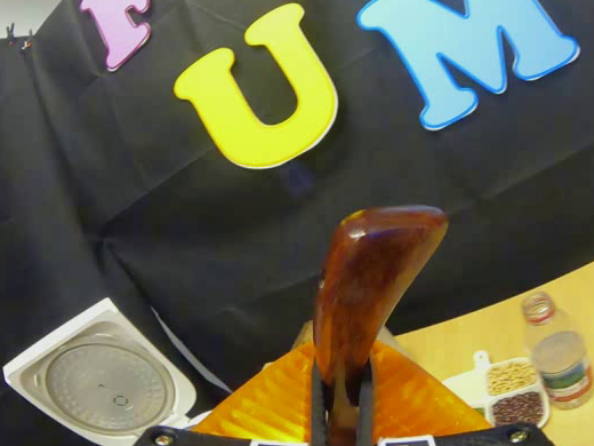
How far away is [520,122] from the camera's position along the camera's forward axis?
1.748ft

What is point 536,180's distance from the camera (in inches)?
21.90

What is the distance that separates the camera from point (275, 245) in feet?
2.596

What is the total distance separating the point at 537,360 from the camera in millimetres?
302

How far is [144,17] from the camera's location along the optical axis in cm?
68.8

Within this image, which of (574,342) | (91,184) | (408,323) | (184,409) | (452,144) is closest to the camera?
(574,342)

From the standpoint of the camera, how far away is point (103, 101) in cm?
78.7

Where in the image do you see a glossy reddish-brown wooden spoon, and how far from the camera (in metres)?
(367,287), 0.084 metres

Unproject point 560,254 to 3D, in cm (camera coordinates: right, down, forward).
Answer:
(50.8, 8.6, 58.2)

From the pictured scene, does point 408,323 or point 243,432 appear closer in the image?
point 243,432

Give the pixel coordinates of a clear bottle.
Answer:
(559, 356)

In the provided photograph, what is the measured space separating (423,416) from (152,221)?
864 mm

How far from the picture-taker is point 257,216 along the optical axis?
2.544 feet

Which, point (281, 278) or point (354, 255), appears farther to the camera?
point (281, 278)

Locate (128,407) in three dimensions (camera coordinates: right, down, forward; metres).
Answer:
(-0.259, 0.320, 0.444)

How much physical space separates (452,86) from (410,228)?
600 mm

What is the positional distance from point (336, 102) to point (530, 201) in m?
0.421

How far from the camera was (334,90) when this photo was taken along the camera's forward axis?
628mm

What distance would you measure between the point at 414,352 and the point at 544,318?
36.3cm
